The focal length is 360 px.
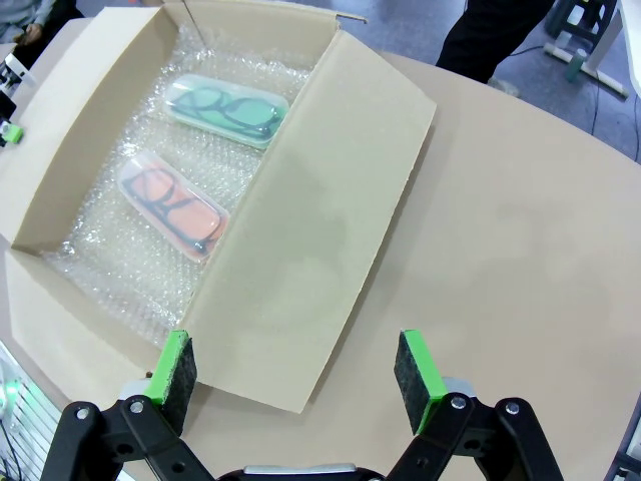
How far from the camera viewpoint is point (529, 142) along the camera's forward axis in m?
0.350

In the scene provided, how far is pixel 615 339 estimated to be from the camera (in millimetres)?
284

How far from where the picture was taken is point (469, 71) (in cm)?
88.4

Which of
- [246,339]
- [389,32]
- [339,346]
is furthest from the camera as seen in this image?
[389,32]

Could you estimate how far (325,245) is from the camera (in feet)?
0.974

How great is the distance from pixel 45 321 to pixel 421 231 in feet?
1.262

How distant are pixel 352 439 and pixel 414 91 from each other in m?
0.340

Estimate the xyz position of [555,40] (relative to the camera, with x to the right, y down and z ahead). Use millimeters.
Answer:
(1116, -984, 1271)

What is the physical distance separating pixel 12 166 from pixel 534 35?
192.0 cm

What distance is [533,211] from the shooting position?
1.087ft

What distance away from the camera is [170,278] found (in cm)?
36.3

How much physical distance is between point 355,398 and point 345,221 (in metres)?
0.161

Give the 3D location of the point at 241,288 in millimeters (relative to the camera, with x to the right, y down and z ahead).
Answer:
(-60, 31, 270)

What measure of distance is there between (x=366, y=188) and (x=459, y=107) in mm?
171

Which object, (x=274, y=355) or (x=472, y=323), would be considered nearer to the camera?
(x=274, y=355)

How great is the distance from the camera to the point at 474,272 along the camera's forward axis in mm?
326

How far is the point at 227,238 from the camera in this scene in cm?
26.4

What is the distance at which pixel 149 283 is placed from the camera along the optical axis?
365mm

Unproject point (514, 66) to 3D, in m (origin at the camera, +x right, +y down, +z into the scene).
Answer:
(0.823, -0.769, 1.262)

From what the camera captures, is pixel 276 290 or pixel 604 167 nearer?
pixel 276 290

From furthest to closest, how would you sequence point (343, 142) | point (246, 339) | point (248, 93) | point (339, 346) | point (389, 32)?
point (389, 32) > point (248, 93) > point (339, 346) > point (343, 142) > point (246, 339)

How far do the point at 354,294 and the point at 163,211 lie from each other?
0.764 feet

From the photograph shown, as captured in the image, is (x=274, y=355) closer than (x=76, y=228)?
Yes
